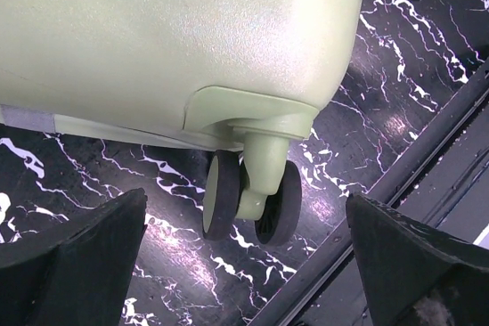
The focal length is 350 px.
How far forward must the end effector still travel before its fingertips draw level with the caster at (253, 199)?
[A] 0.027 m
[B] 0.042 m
A
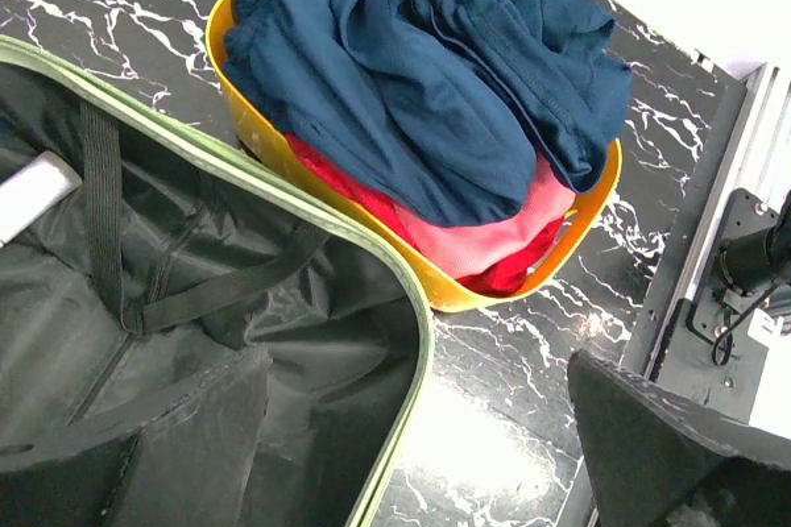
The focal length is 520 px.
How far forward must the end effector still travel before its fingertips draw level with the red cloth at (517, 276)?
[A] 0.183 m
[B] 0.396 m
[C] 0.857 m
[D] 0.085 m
A
